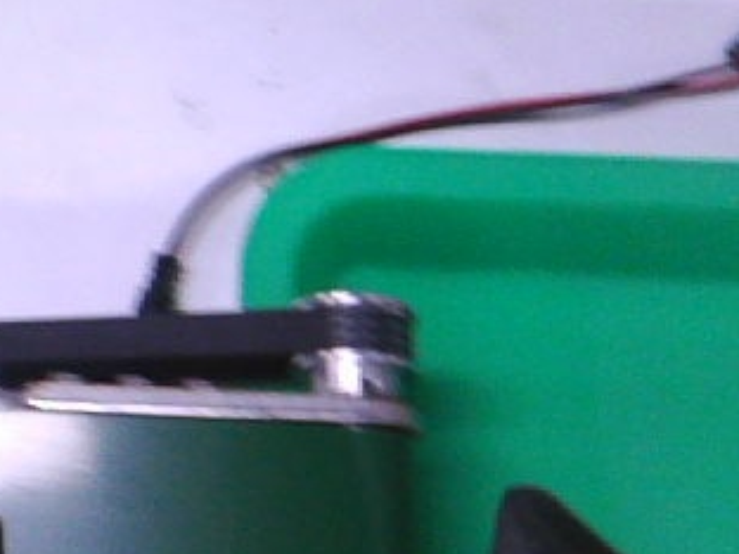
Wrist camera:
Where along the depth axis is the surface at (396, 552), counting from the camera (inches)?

The camera is 9.3 inches from the surface at (396, 552).

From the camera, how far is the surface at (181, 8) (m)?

0.347 metres, roughly.

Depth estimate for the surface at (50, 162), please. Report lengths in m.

Roughly 0.322 metres.

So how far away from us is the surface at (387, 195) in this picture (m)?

0.298 metres, roughly.

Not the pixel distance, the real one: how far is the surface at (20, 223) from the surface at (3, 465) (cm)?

Somewhere around 10.4 centimetres.

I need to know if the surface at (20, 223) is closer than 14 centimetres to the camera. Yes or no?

No.

